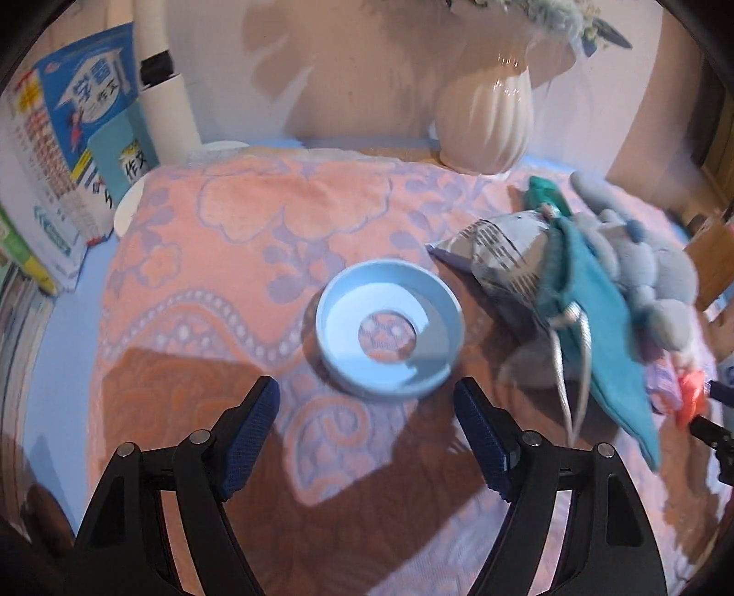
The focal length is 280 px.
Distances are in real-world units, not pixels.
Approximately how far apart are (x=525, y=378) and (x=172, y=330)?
7.09 inches

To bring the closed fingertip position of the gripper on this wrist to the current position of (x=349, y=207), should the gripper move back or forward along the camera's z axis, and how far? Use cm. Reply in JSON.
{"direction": "forward", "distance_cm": 5.4}

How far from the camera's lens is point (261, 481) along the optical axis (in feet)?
0.307

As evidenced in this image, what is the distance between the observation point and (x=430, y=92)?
239 millimetres

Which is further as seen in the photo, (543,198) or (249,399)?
(543,198)

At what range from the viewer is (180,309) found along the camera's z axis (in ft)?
0.424

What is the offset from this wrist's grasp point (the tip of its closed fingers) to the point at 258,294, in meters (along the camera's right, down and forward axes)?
(-0.056, -0.041, 0.010)

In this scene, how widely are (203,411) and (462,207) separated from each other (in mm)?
211

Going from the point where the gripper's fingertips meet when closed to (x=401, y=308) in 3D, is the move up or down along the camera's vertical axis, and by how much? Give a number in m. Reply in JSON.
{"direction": "up", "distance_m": 0.034}

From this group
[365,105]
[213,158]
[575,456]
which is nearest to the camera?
[575,456]

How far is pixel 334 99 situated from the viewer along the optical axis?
9.66 inches

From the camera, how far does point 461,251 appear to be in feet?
0.492

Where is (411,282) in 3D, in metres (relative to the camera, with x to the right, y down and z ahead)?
(0.024, -0.012, 0.144)

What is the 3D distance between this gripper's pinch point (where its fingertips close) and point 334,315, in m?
0.034

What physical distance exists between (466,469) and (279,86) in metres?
0.354

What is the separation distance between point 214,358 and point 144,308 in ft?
0.194

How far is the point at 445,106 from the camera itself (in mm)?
192

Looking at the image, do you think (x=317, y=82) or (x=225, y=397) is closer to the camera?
(x=225, y=397)

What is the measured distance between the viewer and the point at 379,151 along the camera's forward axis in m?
0.252

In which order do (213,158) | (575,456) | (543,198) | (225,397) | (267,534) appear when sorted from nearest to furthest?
(575,456) → (267,534) → (225,397) → (543,198) → (213,158)

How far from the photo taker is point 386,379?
124 millimetres

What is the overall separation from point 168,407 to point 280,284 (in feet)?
0.284

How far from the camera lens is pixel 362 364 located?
0.127 metres

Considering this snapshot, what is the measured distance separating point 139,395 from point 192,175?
16.9 centimetres

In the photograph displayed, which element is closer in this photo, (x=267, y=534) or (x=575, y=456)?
(x=575, y=456)

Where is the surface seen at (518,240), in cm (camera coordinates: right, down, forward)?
(7.6, -3.2, 12.3)

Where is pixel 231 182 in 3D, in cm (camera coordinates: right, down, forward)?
(-9.9, -9.3, 18.1)
